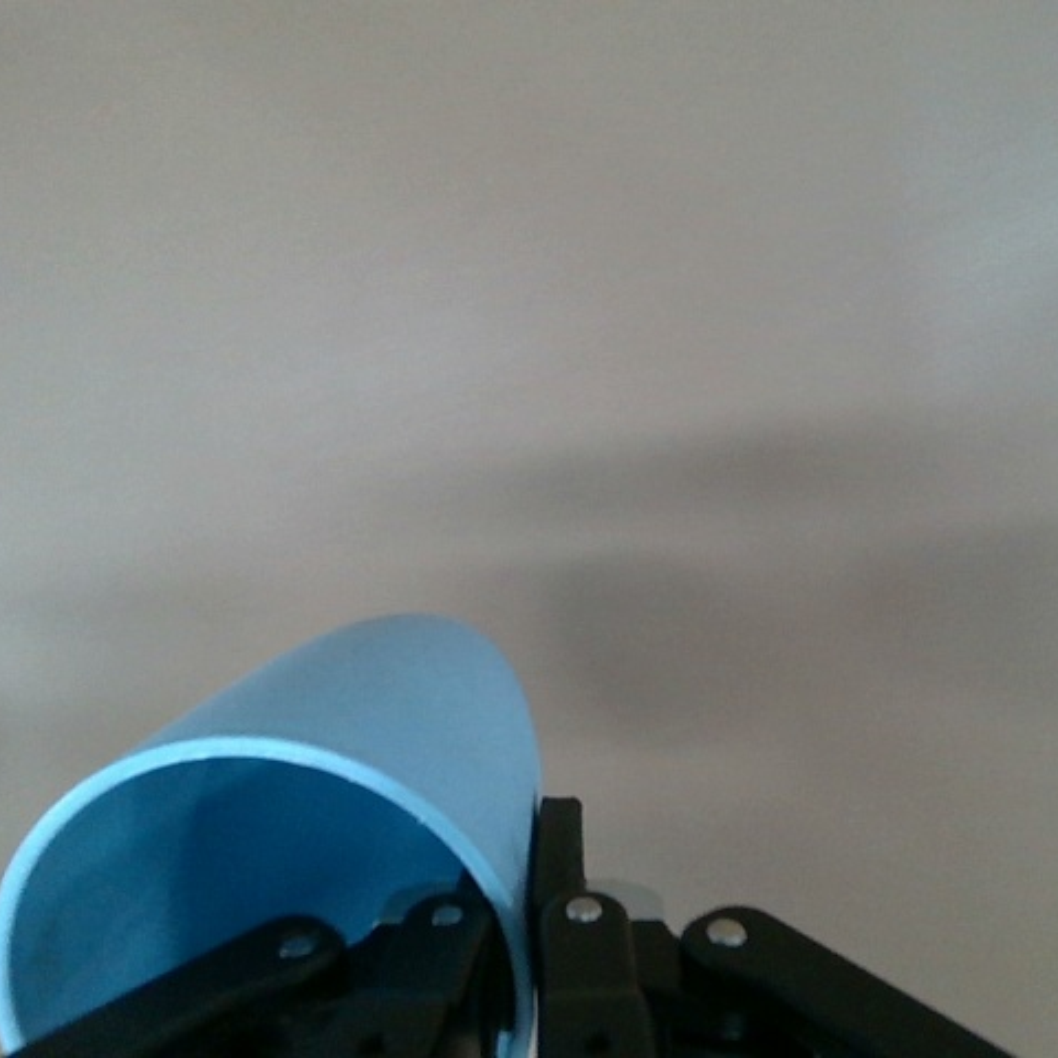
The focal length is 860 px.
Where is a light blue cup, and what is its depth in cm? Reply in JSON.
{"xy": [366, 770], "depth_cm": 11.6}
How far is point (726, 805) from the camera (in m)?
0.37
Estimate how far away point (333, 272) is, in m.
0.40
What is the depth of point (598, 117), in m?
0.33
